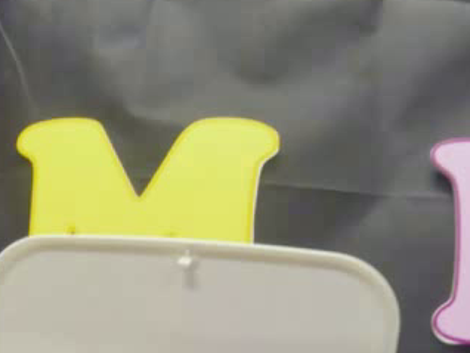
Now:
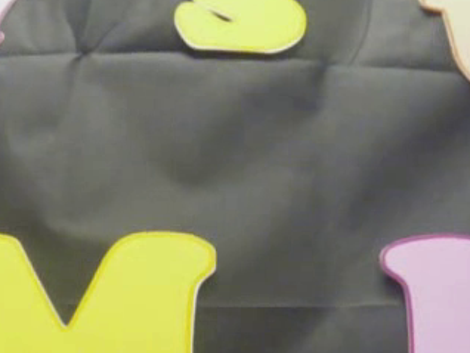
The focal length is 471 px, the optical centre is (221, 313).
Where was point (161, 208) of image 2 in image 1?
[232, 101]
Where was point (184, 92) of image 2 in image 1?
[252, 10]
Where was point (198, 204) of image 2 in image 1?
[265, 99]
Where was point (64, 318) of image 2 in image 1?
[137, 189]
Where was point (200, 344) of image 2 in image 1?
[261, 218]
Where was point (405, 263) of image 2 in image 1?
[454, 161]
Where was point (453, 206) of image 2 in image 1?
out of view
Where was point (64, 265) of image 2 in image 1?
[140, 144]
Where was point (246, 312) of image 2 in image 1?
[304, 192]
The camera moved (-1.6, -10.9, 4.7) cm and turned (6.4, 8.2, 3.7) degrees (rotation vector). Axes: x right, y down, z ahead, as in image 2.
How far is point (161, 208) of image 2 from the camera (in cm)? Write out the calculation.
In image 1: (232, 101)
Lens distortion: too large to triangulate
Depth by eye ≈ 54.8 cm
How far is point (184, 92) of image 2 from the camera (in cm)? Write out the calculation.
In image 1: (252, 10)
Lens distortion: too large to triangulate
Depth by eye ≈ 55.7 cm
